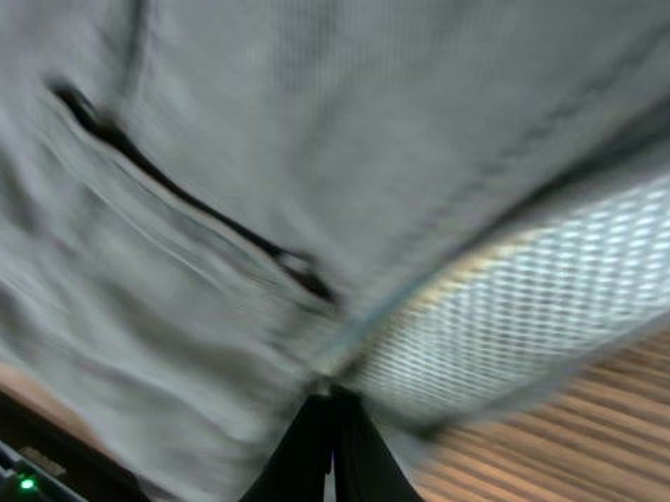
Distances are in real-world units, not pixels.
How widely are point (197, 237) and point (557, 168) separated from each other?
0.082 m

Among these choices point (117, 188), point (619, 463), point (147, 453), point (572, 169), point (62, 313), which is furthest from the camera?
point (147, 453)

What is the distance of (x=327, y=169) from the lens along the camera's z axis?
0.084 metres

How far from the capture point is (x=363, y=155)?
0.079m

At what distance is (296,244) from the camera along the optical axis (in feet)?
0.320

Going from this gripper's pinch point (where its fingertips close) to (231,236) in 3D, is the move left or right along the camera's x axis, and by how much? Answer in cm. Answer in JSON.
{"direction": "left", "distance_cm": 2.4}

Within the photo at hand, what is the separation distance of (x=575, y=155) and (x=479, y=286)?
0.028m

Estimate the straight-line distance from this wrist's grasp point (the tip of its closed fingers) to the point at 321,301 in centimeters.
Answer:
2.5

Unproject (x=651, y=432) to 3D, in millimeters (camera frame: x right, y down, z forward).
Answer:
(59, 34, 83)

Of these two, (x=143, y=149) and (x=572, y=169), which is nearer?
(x=572, y=169)

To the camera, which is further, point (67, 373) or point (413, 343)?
point (67, 373)

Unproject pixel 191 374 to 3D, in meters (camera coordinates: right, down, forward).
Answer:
(-0.049, 0.042, 0.153)

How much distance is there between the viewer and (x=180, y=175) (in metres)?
0.104

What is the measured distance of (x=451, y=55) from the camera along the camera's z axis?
64 mm

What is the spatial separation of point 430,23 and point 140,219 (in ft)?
0.297

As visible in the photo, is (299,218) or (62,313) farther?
(62,313)

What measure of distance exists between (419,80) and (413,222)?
25mm

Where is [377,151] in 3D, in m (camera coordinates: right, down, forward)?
(0.007, -0.017, 0.078)

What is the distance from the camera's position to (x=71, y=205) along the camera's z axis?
135 mm

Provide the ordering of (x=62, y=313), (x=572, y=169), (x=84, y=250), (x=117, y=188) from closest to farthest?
(x=572, y=169)
(x=117, y=188)
(x=84, y=250)
(x=62, y=313)

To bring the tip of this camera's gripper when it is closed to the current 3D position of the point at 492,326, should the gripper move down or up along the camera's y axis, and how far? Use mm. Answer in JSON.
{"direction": "up", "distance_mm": 20}

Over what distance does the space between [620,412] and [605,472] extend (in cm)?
2.0

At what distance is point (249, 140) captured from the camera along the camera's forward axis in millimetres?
90

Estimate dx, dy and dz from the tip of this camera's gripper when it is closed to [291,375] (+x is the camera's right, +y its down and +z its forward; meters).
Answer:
(-0.011, 0.000, 0.031)

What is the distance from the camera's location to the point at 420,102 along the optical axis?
0.070 meters

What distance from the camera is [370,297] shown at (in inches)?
3.80
